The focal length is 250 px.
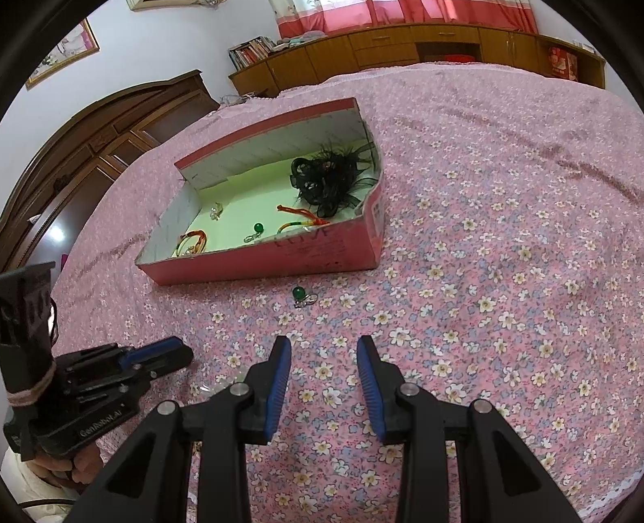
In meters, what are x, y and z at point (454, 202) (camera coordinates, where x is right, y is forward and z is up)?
(0.109, 0.181, 0.050)

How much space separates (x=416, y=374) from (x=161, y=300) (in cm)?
27.2

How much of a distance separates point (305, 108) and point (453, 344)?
25.3 centimetres

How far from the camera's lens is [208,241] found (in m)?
0.281

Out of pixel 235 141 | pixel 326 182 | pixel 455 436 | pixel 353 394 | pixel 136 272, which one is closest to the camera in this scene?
pixel 455 436

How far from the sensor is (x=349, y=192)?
0.242 metres

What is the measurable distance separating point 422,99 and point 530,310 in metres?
0.383

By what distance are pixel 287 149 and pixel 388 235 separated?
0.169 metres

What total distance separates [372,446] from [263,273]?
151mm

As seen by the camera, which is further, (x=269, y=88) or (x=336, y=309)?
(x=269, y=88)

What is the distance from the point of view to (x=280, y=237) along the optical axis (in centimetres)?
16.4

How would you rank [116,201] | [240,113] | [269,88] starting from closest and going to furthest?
1. [116,201]
2. [240,113]
3. [269,88]

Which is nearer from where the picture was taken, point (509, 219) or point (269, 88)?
point (509, 219)

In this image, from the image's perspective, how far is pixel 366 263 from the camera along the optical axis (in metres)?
0.179

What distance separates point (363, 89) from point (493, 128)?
30.9 cm

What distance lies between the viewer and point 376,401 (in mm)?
75

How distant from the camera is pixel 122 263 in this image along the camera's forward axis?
0.358 m

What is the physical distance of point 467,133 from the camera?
24.4cm

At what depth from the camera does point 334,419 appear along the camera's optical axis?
0.381 feet

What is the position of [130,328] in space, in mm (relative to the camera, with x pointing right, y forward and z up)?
(-245, 240, -79)

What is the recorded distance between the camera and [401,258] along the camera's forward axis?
0.175 m

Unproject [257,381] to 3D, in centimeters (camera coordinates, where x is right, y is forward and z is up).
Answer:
(-2.4, 8.2, -4.4)
